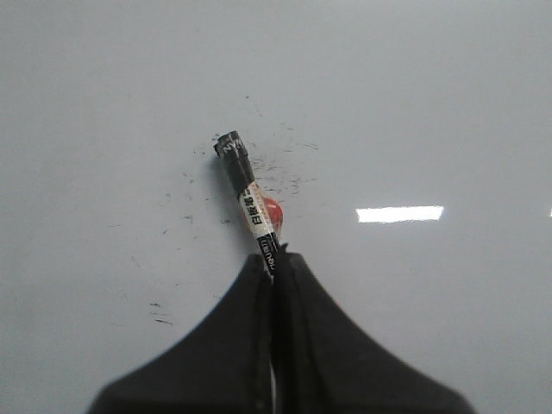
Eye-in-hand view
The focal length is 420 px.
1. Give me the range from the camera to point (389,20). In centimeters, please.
35.0 centimeters
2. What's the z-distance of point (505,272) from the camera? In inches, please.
12.8 inches
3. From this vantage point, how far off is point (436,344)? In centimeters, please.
31.8 centimeters
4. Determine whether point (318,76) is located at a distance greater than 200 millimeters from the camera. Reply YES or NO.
YES
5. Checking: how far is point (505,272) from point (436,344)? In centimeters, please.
7.6 centimeters
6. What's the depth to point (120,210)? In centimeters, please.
32.6 centimeters
